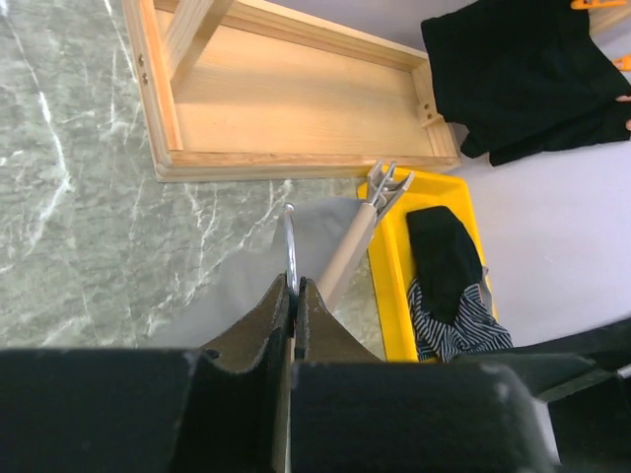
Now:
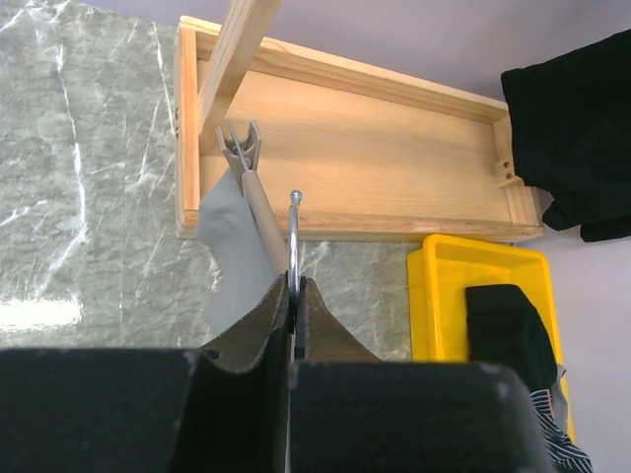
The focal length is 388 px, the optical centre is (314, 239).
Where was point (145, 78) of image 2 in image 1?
[97, 25]
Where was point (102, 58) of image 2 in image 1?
[48, 3]
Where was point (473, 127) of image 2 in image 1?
[396, 75]
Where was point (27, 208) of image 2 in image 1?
[3, 159]
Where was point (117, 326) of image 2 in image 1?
[117, 267]
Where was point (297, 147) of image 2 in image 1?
[252, 94]
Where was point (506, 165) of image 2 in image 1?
[426, 106]
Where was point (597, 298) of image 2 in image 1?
[505, 211]
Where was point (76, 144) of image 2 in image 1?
[40, 93]
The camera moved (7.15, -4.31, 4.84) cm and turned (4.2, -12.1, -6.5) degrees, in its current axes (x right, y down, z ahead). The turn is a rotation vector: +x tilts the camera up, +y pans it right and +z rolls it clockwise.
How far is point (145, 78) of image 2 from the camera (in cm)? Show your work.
In image 1: (97, 25)
Lens distortion: small
With the camera's turn undone = (97, 25) rotated by (-4.2, 12.1, 6.5) degrees = (220, 60)
Disparity in x = 220 - 145 = 75 px
Pixels from centre = 220 - 314 = -94 px
Depth = (focal length · move right - pixels from centre · move ahead) / disparity = (388 · 7.15 - (-94) · 4.84) / 75 = (2774.2 - (-454.96)) / 75 = 3229.16 / 75 = 43.1 cm
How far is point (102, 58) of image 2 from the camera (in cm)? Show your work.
In image 1: (48, 3)
Lens distortion: small
With the camera's turn undone = (48, 3) rotated by (-4.2, 12.1, 6.5) degrees = (184, 41)
Disparity in x = 184 - 102 = 82 px
Pixels from centre = 184 - 314 = -130 px
Depth = (focal length · move right - pixels from centre · move ahead) / disparity = (388 · 7.15 - (-130) · 4.84) / 82 = (2774.2 - (-629.2)) / 82 = 3403.4 / 82 = 41.5 cm
